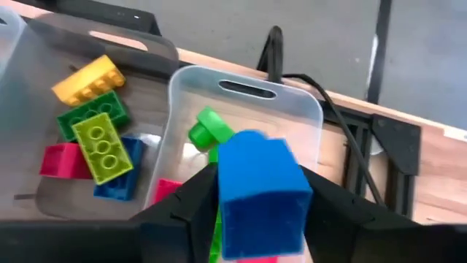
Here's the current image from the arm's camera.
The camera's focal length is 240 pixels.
> Robot, is the blue brick under 5 cm from your finger tips? (Y/N)
Y
> How far is the bins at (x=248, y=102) from where the fingertips are? (in cm) Leave out the unit.
17.1
